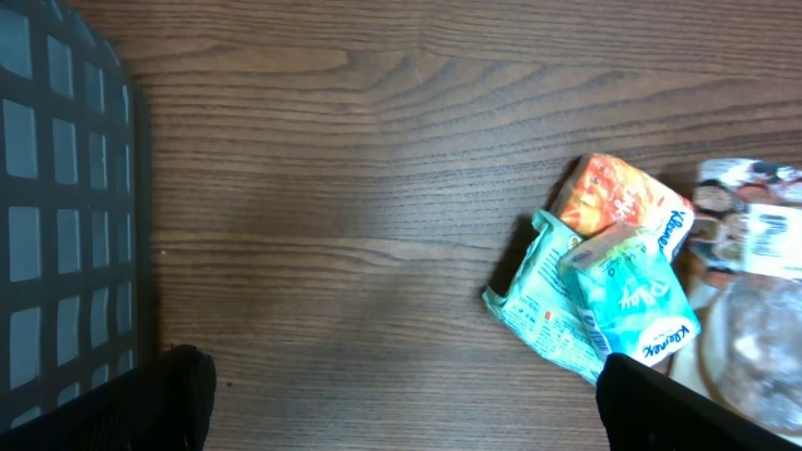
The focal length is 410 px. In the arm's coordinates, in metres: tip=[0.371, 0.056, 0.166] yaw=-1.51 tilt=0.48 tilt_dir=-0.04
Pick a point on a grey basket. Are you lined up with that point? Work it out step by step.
Grey basket: at (73, 110)
Spot straight below the gripper: (388, 282)
Gap right in the image ≈ -0.133 m
Gap up in the image ≈ 0.082 m
Image right, in the arm's axes = (cos(yaw), sin(yaw)) = (cos(-1.51), sin(-1.51)) = (0.061, -0.998)
Image up, in the arm's axes = (-sin(yaw), cos(yaw)) = (0.998, 0.061)
Move = gap right * image right + gap up * image up = -0.133 * (0.061, -0.998) + 0.082 * (0.998, 0.061) = (0.074, 0.138) m
Goal = tip + move = (0.371, 0.056) + (0.074, 0.138) = (0.445, 0.194) m
Distance to move = sqrt(0.074^2 + 0.138^2) = 0.157 m
Lined up (within 0.02 m)? 0.157 >= 0.02, so no
